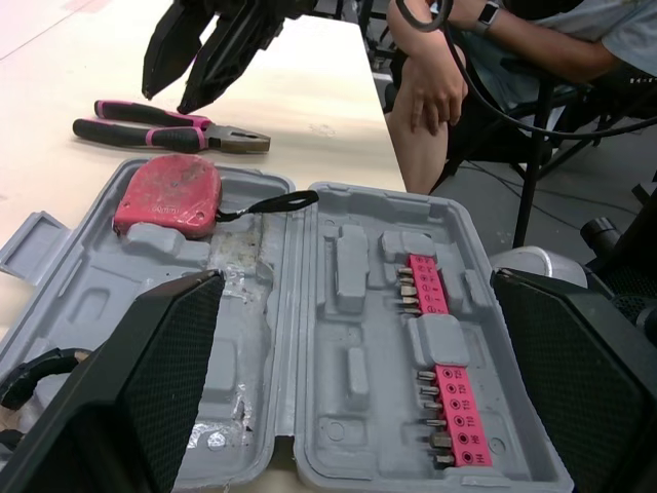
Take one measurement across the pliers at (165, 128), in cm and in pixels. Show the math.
Physical size ≈ 15.0 cm
Opposite edges: (78, 119), (269, 140)
Size in pixels = √((269 - 78)² + (140 - 119)²) = 192 px
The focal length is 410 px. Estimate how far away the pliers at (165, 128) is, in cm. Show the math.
Distance from the camera = focal length × physical size / size in pixels = 410 × 15.0 / 192 = 32.0 cm
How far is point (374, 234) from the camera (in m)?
0.27
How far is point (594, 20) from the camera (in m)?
0.80
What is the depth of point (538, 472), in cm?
17.1
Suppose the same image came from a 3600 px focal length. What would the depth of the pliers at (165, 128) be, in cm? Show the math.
Distance from the camera = focal length × physical size / size in pixels = 3600 × 15.0 / 192 = 281.2 cm
